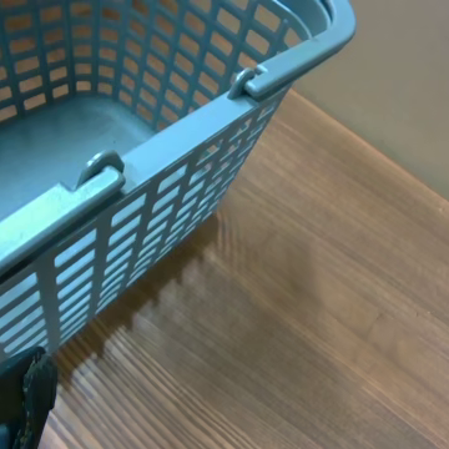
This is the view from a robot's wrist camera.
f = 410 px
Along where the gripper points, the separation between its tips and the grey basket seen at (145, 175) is 90 mm.
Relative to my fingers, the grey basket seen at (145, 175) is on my left.
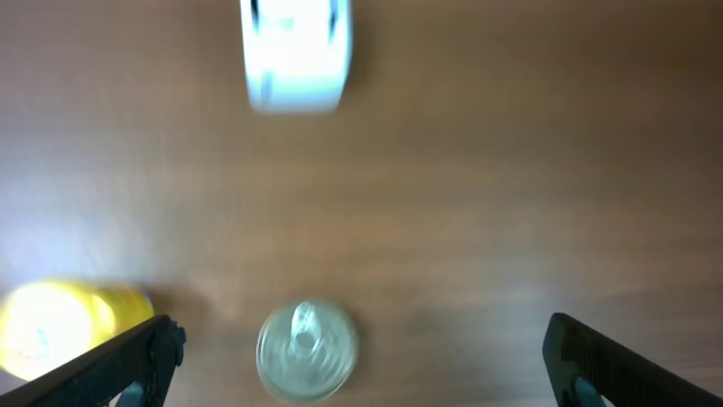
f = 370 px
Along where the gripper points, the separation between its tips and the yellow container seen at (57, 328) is 82 mm.
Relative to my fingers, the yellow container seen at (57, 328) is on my left.
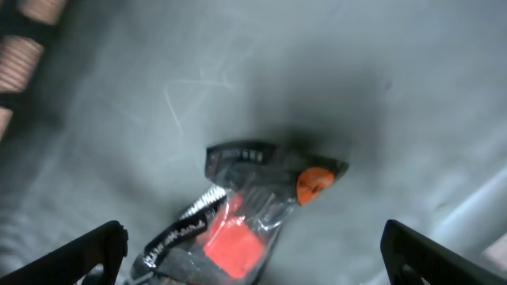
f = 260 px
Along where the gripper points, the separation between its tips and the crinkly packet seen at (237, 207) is 24 mm.
